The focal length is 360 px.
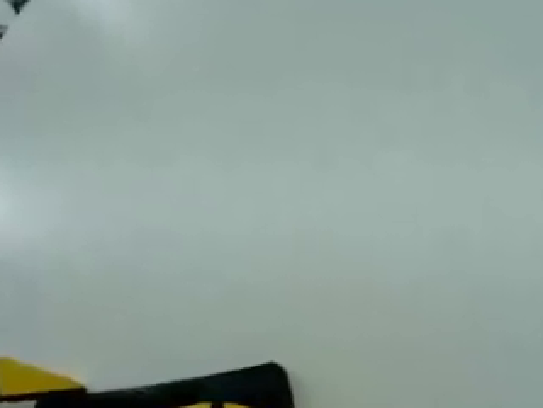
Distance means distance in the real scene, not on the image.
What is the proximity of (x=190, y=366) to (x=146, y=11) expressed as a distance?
334mm

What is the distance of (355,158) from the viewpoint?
0.162m

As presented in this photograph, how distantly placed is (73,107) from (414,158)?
0.937ft

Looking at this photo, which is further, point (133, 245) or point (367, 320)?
point (133, 245)

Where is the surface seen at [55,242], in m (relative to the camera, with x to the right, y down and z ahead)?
(-0.150, 0.025, 0.217)

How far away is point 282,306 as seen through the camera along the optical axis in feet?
0.475

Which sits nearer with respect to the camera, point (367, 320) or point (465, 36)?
point (367, 320)

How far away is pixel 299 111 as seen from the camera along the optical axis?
18.5 cm

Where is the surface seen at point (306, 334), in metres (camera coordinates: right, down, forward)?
(0.015, 0.051, 0.137)

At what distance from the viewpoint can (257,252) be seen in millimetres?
160

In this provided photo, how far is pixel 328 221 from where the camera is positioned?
154 mm

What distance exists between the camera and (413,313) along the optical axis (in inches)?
4.94

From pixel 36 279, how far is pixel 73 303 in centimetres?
5.2

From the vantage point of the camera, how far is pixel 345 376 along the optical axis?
12.4 cm

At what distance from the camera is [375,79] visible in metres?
0.176

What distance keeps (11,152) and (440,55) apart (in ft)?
1.306

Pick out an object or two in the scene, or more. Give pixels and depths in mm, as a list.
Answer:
- remote (250, 386): 121 mm

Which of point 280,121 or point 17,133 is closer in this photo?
point 280,121
